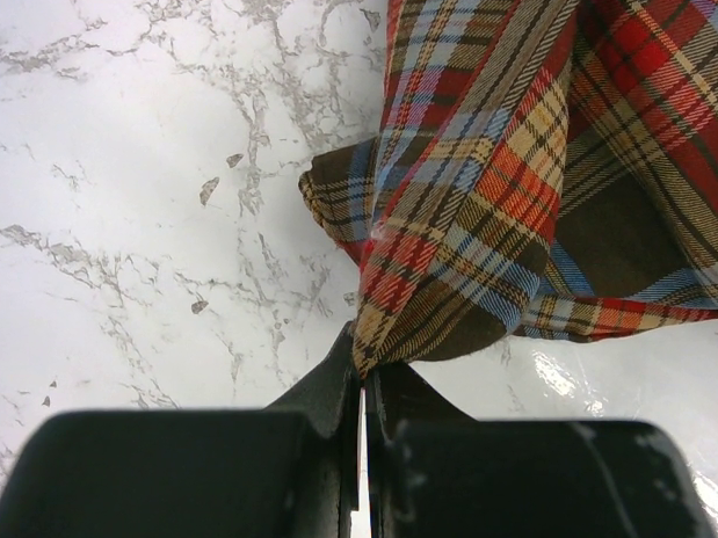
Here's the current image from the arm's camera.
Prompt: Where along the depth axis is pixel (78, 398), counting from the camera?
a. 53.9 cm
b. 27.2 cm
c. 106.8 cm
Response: b

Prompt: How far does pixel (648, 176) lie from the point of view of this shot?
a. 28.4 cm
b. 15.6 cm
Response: b

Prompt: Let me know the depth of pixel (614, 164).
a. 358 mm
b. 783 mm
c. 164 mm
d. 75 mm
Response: c

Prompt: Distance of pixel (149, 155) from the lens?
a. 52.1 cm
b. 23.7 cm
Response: b

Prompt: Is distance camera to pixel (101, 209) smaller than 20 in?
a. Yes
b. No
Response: a

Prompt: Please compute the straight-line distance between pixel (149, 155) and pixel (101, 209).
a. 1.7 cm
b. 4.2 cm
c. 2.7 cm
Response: b

